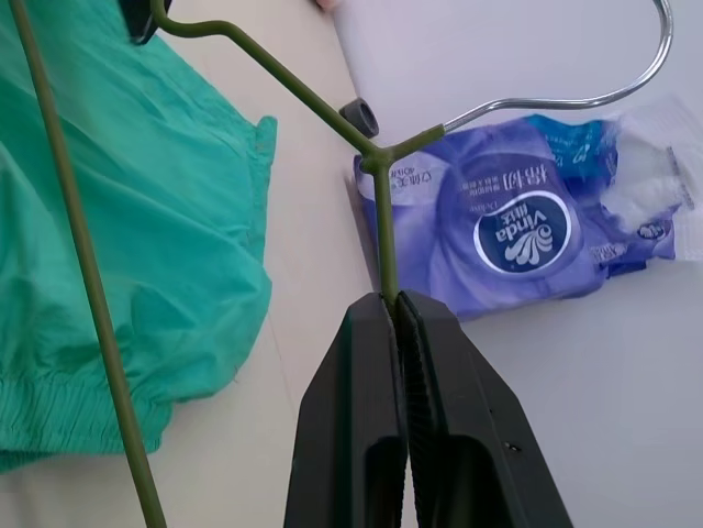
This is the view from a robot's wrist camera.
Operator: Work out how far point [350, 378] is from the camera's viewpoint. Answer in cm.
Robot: 6.8 centimeters.
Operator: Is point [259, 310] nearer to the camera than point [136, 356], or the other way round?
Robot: Point [136, 356].
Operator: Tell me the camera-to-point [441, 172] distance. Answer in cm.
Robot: 55.3 centimeters.
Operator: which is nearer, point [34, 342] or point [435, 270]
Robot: Point [34, 342].
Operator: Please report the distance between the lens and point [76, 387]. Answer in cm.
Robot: 17.0 centimeters.
